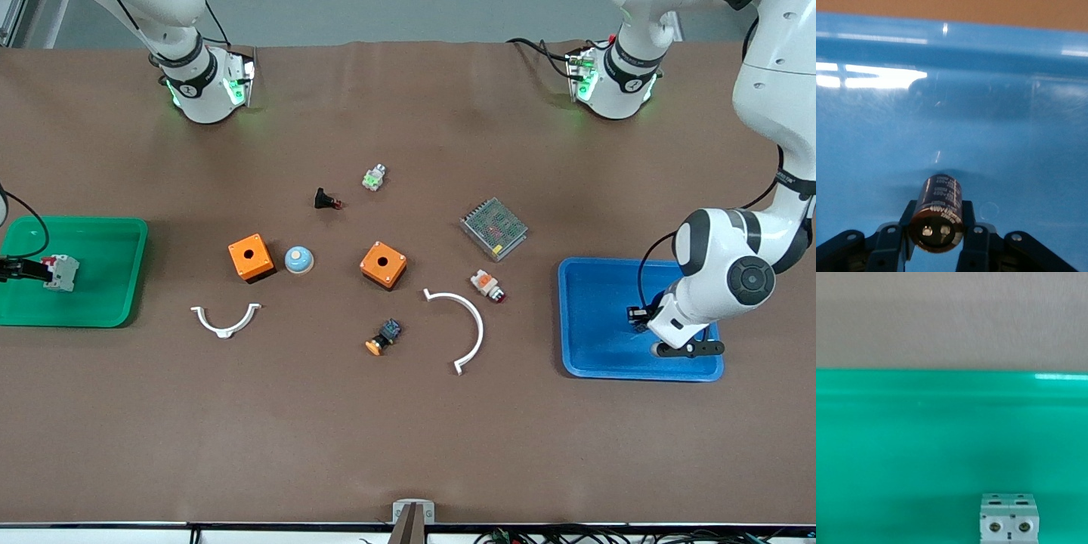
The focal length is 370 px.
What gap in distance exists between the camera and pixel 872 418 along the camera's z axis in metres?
0.259

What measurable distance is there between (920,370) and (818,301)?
83 millimetres

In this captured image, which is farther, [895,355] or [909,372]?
[895,355]

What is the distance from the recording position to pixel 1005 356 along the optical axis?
243 mm

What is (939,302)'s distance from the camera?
242 millimetres

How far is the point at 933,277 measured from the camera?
0.240 m

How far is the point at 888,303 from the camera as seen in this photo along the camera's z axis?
24.6 cm

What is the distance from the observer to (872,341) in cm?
25.1

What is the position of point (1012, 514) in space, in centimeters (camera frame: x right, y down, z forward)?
(3.7, 6.5, 21.9)

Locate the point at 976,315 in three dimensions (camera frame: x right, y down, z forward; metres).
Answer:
(0.016, -0.058, 0.240)

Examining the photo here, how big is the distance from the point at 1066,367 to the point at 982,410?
0.062m

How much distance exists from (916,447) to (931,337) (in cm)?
7.4

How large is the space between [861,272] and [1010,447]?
0.145m

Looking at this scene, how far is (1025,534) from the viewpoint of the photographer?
8.51 inches

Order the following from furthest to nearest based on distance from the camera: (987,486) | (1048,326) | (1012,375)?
(987,486) > (1048,326) > (1012,375)

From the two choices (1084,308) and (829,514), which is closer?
(1084,308)

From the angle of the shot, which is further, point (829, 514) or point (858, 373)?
point (829, 514)

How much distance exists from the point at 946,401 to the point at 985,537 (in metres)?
0.092

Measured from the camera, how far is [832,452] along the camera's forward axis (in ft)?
0.874

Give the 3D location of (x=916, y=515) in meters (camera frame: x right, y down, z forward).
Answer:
(-0.025, 0.078, 0.268)

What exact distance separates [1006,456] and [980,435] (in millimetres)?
23

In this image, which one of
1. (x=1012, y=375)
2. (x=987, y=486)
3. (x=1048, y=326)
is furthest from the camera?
(x=987, y=486)

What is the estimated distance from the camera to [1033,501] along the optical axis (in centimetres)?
24.0
